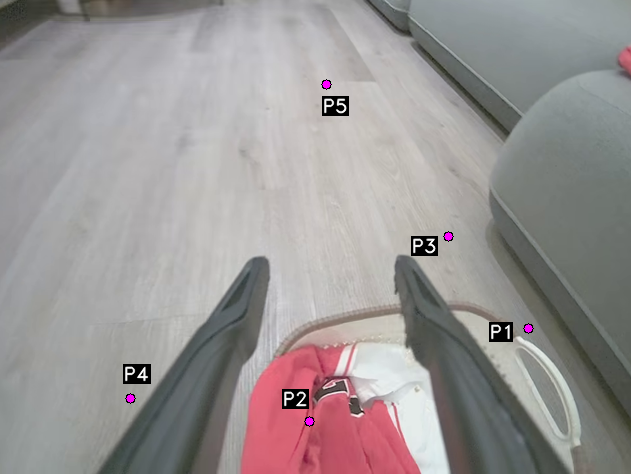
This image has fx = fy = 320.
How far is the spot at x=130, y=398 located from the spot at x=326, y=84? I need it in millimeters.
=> Straight line: 1094 millimetres.
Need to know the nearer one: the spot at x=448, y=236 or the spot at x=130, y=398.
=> The closer one is the spot at x=130, y=398.
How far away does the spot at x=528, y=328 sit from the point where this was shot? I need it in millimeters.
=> Approximately 530 millimetres.
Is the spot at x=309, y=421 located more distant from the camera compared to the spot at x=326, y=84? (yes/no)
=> No
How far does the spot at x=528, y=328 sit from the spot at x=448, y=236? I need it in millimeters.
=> Somewhere around 232 millimetres.
